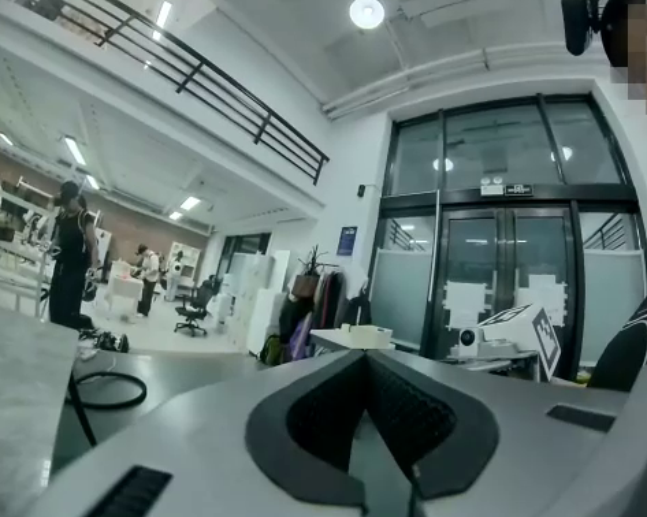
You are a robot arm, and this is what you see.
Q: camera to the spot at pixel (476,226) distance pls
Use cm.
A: Roughly 202.0cm.
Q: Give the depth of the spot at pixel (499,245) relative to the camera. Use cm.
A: Roughly 178.8cm.
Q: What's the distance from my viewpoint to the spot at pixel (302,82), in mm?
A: Its depth is about 3212mm.
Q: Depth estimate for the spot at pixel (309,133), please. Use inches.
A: The depth is 138.0in.
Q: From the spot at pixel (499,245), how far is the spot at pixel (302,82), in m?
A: That's roughly 4.252m.
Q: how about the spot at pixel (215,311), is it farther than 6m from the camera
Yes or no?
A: No
